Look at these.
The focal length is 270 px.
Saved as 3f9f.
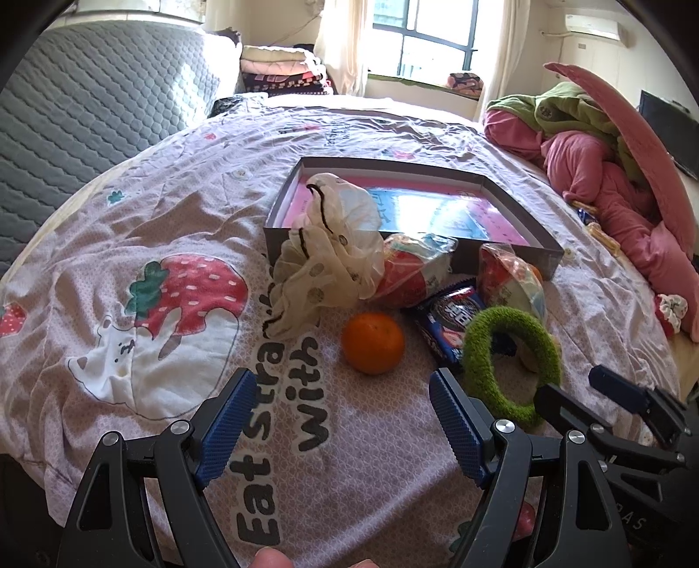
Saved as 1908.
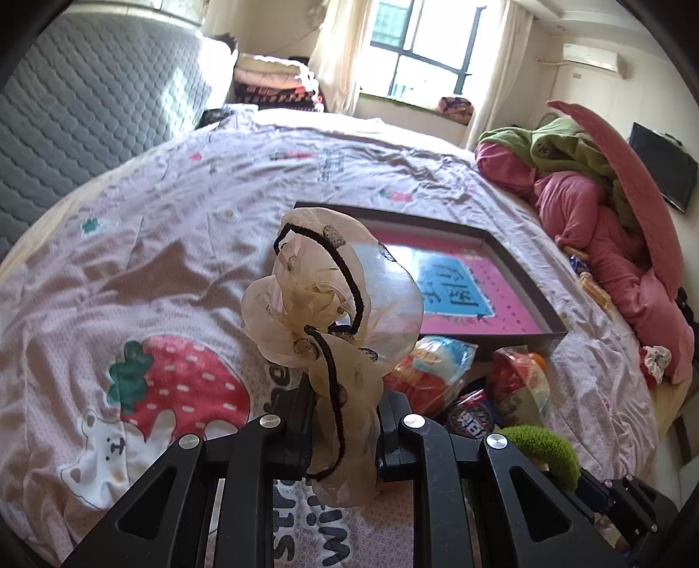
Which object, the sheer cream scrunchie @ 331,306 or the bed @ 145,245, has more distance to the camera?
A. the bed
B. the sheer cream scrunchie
A. the bed
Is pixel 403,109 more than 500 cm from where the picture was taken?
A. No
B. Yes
A. No
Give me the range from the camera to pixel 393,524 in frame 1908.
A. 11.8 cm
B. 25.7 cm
A. 11.8 cm
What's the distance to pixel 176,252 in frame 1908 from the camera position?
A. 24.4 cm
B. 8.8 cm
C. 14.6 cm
A. 24.4 cm
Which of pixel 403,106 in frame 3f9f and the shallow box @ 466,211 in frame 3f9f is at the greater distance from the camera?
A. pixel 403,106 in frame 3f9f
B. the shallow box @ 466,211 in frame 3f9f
A. pixel 403,106 in frame 3f9f
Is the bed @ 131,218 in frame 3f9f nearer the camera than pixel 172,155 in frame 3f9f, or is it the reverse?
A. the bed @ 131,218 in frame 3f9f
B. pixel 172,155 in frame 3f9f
A. the bed @ 131,218 in frame 3f9f
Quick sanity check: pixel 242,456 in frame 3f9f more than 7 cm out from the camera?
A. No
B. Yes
B. Yes
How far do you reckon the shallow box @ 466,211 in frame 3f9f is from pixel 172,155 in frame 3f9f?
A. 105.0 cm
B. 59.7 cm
B. 59.7 cm
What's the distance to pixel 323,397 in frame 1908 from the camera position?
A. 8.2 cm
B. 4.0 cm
A. 8.2 cm
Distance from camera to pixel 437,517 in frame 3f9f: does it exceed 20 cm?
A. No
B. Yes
A. No
